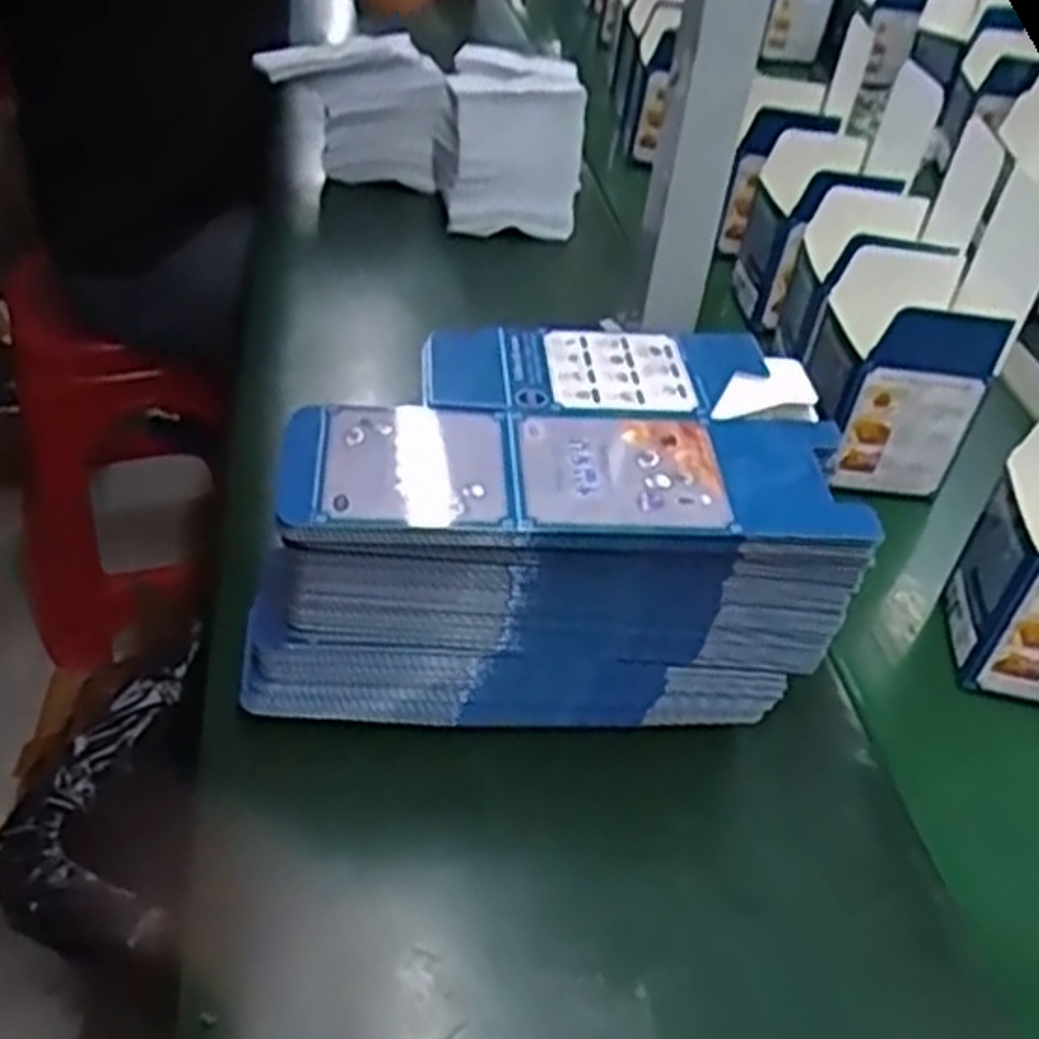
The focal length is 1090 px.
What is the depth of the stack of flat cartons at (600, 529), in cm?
51.7
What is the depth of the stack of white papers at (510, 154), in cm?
91.7
